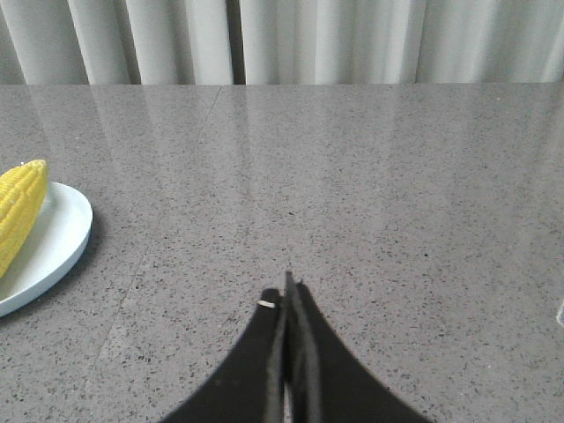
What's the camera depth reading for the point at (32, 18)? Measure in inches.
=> 26.9
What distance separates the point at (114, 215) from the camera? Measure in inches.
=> 16.4
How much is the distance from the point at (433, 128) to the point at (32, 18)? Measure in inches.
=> 24.6
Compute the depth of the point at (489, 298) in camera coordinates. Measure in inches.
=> 12.6
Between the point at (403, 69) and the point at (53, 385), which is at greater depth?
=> point at (403, 69)
